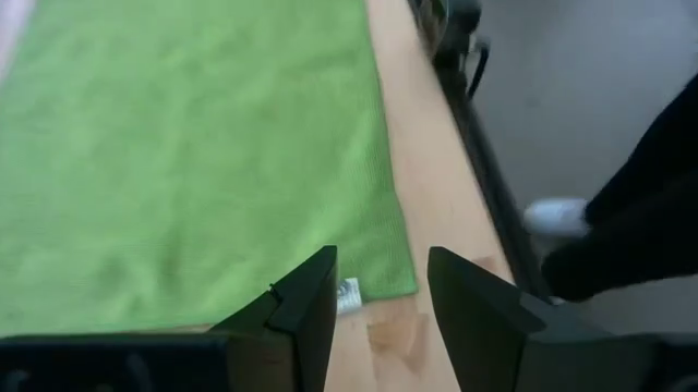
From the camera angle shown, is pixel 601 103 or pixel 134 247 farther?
pixel 601 103

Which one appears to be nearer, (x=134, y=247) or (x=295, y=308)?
(x=295, y=308)

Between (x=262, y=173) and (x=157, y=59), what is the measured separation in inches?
5.76

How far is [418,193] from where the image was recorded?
0.245 metres

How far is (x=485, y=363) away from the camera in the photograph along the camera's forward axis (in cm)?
7.1

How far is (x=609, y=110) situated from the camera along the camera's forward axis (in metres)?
1.317

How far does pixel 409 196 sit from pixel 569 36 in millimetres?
1657

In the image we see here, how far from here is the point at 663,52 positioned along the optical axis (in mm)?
1433

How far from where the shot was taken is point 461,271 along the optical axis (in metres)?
0.085

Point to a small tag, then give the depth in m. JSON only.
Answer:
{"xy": [348, 294], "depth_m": 0.215}

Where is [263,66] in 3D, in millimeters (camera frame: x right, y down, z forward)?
(-73, -110, 290)

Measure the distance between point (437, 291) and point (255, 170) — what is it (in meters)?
0.185

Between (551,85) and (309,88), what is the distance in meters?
1.397

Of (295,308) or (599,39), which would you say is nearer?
(295,308)

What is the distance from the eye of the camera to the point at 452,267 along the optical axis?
8.8cm

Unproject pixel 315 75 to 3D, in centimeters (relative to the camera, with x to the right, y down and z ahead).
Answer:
(-3.0, -10.1, 28.7)

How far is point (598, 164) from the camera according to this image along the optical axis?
122.2cm

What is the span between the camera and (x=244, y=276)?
0.724ft
